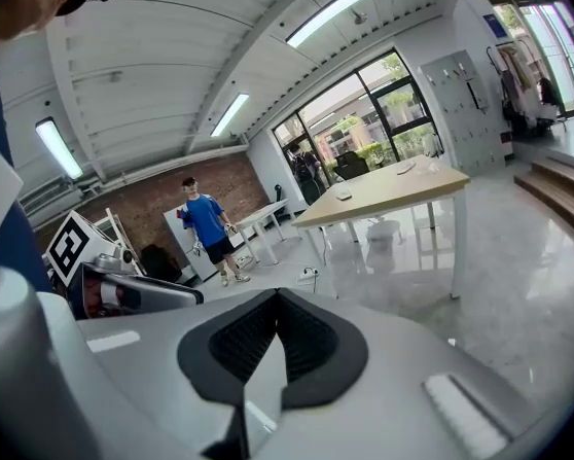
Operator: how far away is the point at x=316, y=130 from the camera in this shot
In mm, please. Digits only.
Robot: 3208
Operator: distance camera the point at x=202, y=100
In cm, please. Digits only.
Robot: 173.1
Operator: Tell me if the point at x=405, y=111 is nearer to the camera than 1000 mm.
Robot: no
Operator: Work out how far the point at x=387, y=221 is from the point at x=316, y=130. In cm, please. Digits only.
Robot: 271.7
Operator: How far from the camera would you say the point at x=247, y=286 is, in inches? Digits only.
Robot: 77.1
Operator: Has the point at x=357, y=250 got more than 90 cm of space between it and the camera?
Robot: yes
